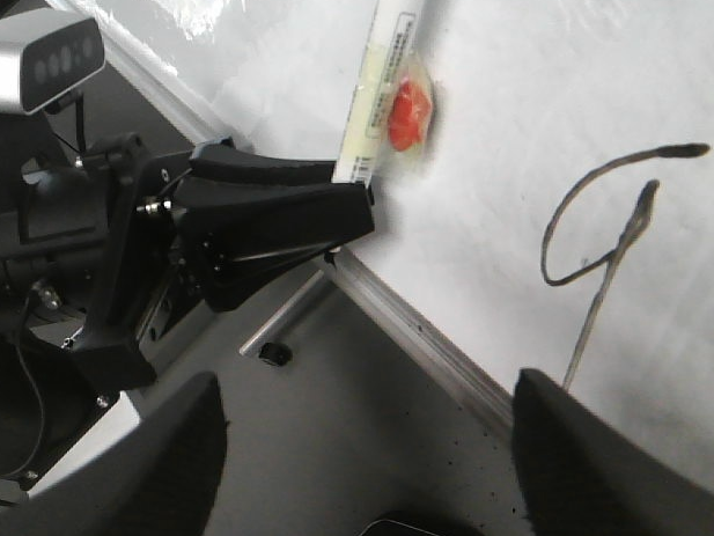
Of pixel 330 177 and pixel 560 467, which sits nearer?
pixel 560 467

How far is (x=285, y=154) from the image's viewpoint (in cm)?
30.7

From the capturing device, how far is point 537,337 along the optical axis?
0.20 m

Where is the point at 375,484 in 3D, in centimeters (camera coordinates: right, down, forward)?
(3.7, 42.3, 112.2)

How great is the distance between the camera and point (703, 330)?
6.20 inches

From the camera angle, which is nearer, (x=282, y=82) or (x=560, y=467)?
(x=560, y=467)

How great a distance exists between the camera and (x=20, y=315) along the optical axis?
23.1 cm

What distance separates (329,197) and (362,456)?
1024 millimetres

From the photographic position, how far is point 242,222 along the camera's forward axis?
8.67 inches

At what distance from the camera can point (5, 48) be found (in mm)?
188

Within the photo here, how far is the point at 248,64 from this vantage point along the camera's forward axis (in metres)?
0.32

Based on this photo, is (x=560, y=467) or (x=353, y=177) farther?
(x=353, y=177)

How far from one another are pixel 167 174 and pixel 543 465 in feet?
0.65

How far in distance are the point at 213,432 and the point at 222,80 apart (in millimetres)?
285

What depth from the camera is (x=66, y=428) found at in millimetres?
420

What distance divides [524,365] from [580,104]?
0.309 feet

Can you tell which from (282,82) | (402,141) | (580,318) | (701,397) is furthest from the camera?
(282,82)

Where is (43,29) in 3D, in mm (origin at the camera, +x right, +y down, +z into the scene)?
(-112, -85, 205)

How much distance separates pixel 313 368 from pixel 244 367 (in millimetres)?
181

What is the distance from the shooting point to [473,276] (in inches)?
8.61

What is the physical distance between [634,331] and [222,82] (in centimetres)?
27.3

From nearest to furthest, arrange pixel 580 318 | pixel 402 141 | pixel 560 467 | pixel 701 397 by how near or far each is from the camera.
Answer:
pixel 560 467 → pixel 701 397 → pixel 580 318 → pixel 402 141

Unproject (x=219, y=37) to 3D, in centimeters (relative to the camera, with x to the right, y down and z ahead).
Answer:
(-8.1, -13.6, 33.5)
